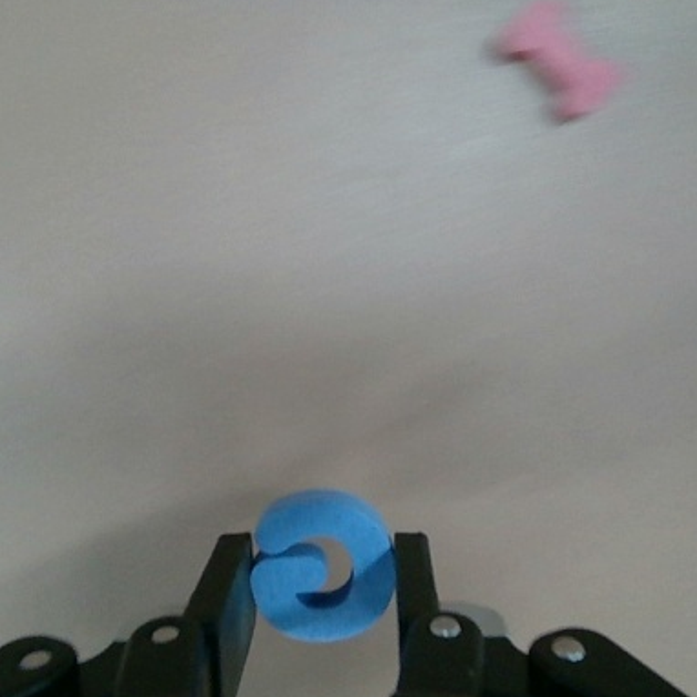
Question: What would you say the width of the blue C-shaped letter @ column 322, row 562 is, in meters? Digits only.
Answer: 0.030

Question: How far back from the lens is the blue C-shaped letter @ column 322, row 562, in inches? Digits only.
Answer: 5.9

